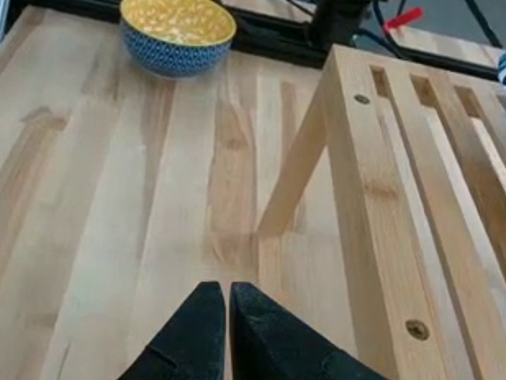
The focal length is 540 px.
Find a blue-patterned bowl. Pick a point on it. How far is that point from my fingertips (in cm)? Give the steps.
Where the fingertips would meet: pixel (236, 313), depth ~ 10.9 cm
Blue-patterned bowl: pixel (179, 28), depth ~ 58.1 cm
Ahead = object depth - fingertip depth = 58.1 - 10.9 = 47.2 cm
Right of the fingertips ~ -1.6 cm
Down from the fingertips ~ -22.9 cm
Distance = sqrt(ahead**2 + right**2 + down**2) = sqrt(47.2**2 + (-1.6)**2 + (-22.9)**2) = 52.5 cm
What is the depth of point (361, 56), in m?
0.314
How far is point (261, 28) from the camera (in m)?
0.669
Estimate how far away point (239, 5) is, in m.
0.705
